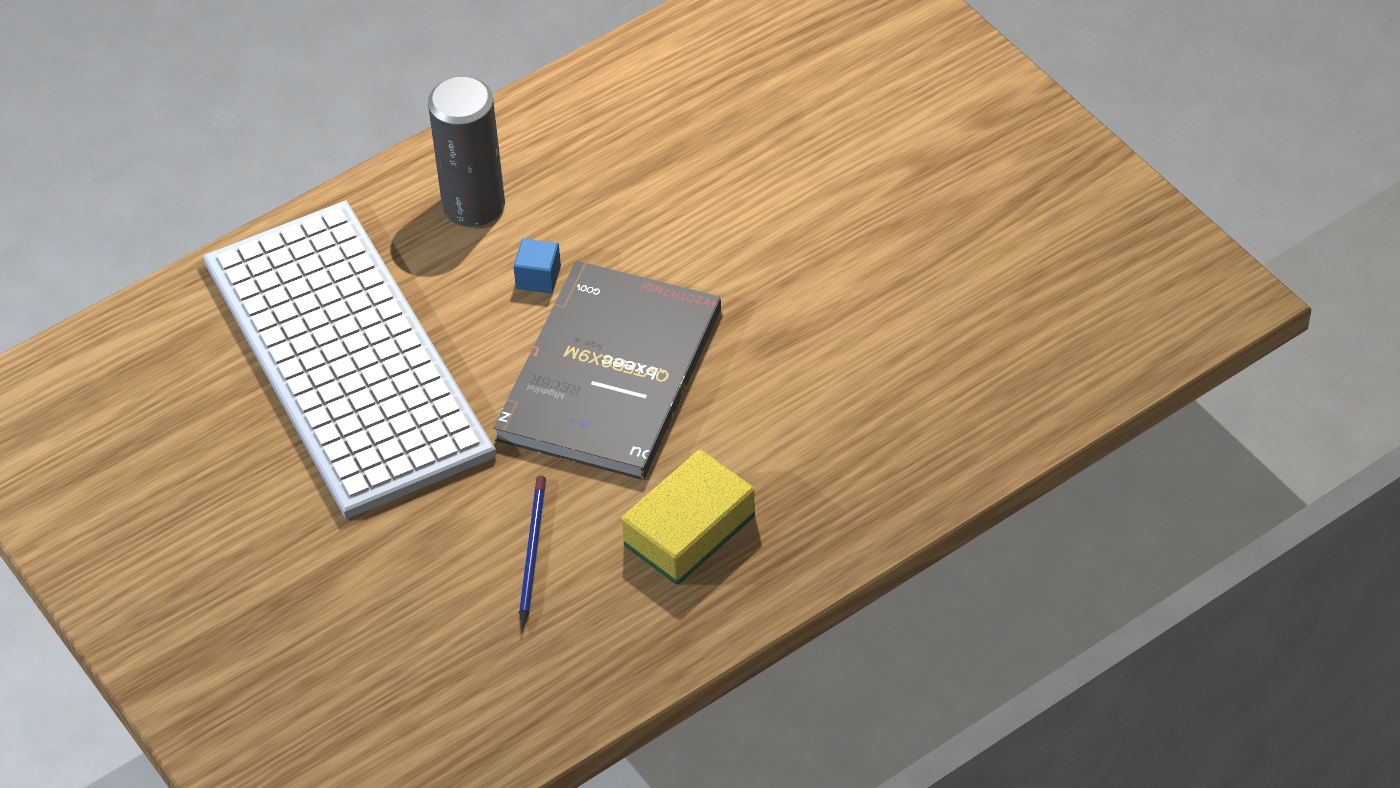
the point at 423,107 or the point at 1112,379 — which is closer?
the point at 1112,379

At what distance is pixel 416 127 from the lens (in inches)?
145.71

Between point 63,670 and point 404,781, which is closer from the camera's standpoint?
point 404,781

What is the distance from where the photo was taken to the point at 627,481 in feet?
8.19

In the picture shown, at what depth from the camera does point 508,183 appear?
2696 mm

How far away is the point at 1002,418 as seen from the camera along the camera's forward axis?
2523mm

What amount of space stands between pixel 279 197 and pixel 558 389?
1186 millimetres

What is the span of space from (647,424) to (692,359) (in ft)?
0.25

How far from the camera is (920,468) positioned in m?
2.49

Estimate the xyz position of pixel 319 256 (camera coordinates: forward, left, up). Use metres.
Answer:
(2.632, 0.316, 0.114)

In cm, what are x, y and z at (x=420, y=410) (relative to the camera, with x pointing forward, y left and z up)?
(252.3, 22.2, -1.3)

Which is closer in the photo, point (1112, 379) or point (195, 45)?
point (1112, 379)

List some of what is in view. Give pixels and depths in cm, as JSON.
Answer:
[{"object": "pen", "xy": [532, 550], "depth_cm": 244.6}, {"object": "sponge", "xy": [688, 516], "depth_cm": 242.6}]

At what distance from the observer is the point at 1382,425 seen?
3.39m

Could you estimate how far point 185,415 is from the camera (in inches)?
100.35

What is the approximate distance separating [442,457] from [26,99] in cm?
144.2

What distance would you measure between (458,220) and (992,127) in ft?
1.53

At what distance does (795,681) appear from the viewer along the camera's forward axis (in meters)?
3.21
